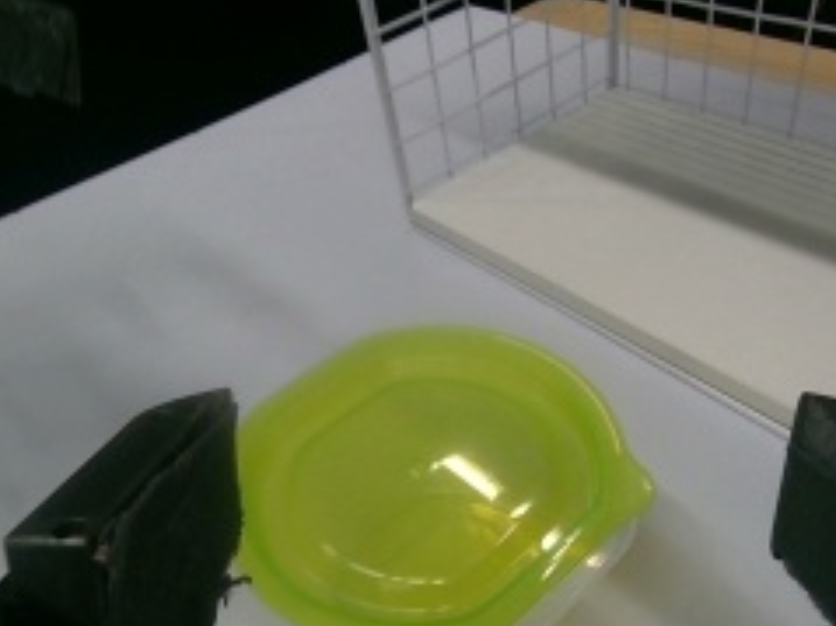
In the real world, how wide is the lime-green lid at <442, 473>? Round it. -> 10 centimeters.
